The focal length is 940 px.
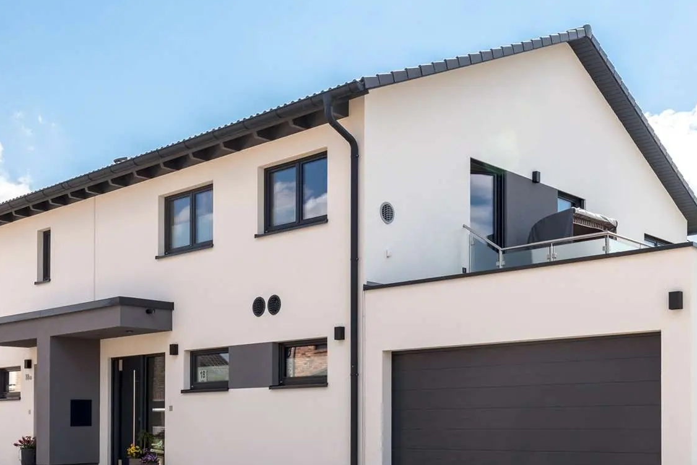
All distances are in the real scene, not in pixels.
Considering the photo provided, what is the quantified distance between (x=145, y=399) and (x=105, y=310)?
7.02 feet

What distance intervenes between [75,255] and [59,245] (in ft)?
2.38

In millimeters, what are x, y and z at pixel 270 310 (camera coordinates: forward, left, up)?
(14216, 1175, -1174)

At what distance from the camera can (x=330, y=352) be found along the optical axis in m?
13.2

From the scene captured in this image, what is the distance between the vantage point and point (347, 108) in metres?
13.2

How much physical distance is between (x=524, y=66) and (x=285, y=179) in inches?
185

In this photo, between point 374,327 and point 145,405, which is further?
point 145,405

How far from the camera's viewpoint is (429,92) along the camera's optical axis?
14.1 metres

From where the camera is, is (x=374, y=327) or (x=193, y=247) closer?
(x=374, y=327)

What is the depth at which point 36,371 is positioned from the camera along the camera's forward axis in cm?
1771

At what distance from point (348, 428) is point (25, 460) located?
876 cm

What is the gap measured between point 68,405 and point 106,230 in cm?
332

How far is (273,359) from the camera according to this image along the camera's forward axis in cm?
1412

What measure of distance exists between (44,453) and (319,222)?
7177 millimetres

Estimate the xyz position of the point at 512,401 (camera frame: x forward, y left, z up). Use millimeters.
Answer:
(11425, -2000, -2065)

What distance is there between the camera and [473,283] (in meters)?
11.8

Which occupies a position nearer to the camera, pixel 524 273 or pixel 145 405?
pixel 524 273

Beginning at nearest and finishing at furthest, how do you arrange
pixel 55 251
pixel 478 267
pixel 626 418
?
pixel 626 418
pixel 478 267
pixel 55 251

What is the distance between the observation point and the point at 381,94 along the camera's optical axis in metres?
13.3

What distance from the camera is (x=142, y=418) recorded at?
16.9 m

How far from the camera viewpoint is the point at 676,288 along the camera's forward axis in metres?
9.91

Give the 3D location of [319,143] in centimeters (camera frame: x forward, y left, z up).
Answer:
(1371, 41, 128)

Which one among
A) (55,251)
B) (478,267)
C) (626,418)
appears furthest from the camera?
(55,251)
